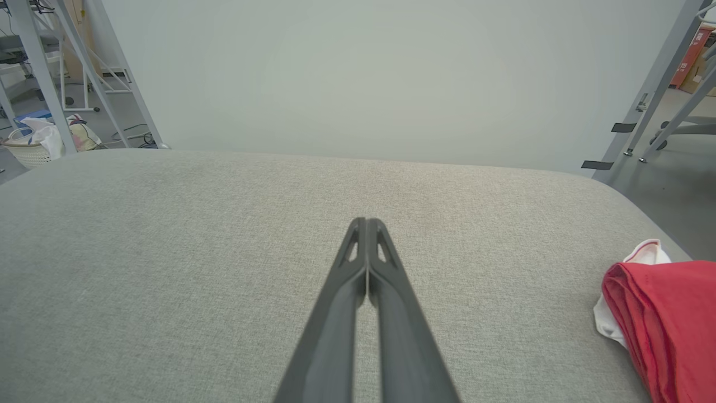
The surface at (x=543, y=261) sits 288mm from the camera.
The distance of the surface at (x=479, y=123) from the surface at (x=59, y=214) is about 753mm.
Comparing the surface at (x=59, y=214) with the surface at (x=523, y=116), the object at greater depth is the surface at (x=523, y=116).
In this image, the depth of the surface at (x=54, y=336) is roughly 228mm.
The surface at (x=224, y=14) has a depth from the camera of 570mm.
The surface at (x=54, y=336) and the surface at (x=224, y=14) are 619mm apart.
